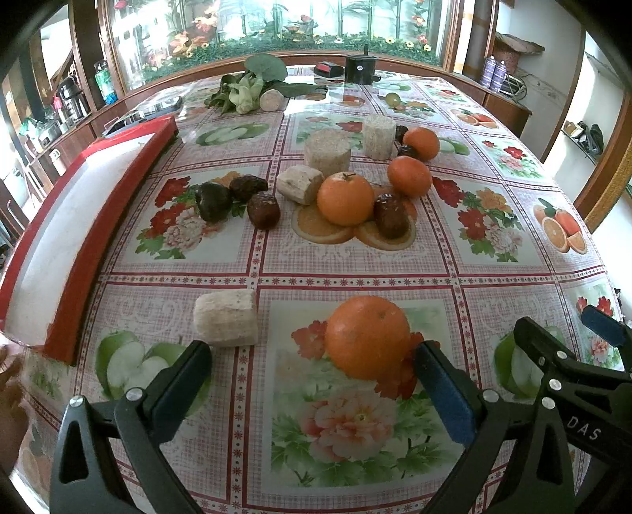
lens-to-surface at (338, 255) distance (centimeters): 14
depth at the surface at (202, 210) (centimeters): 15
real distance the surface at (240, 219) to the surface at (338, 255) (centimeters): 7
measured depth of the surface at (185, 454) (centimeters): 8
